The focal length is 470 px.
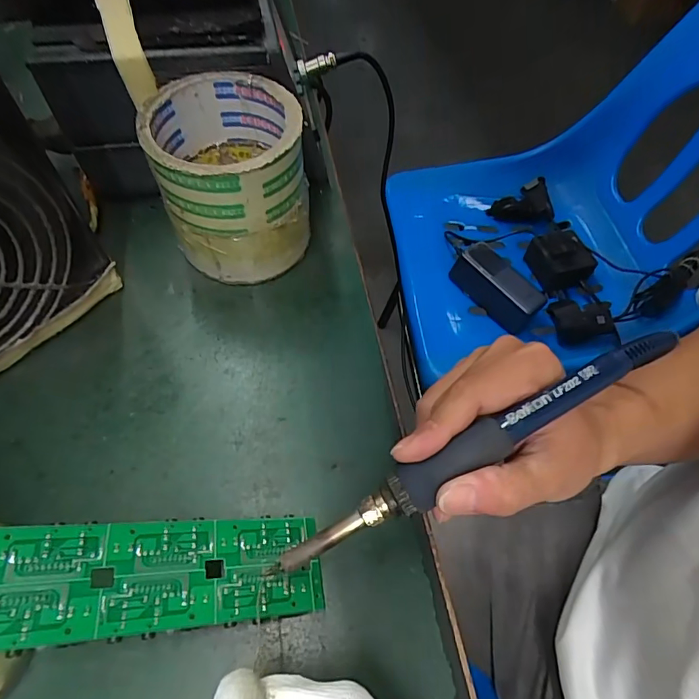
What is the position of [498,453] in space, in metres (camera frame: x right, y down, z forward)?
(0.065, 0.045, 0.204)

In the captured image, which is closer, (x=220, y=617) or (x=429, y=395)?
(x=220, y=617)

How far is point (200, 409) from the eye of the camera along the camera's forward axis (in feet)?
0.865

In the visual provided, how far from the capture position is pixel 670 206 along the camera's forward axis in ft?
2.231

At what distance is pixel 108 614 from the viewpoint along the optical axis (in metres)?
0.177

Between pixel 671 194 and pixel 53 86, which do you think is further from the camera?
pixel 671 194

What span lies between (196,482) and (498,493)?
0.492 ft

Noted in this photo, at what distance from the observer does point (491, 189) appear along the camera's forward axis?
0.794 metres

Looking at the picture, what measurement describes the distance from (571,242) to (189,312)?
616mm

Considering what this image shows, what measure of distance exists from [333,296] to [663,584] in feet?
0.919

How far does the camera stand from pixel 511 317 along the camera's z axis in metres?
0.669

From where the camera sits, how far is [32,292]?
0.838ft

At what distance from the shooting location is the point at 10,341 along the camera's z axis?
0.261m

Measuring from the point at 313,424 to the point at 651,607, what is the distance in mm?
245

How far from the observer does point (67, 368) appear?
0.274 meters

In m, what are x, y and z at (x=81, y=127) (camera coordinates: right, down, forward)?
(-0.166, -0.137, 0.290)

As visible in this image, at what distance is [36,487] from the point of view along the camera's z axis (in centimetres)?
23.8

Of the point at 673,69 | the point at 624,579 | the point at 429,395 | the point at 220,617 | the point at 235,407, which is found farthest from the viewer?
the point at 673,69

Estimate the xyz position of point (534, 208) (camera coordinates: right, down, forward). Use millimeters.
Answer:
(302, -229, 763)

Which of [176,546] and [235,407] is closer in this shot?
[176,546]

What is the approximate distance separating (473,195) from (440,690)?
741 mm

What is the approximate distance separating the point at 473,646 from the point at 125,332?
390 millimetres

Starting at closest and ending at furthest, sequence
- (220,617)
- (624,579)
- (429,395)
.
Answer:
1. (220,617)
2. (429,395)
3. (624,579)
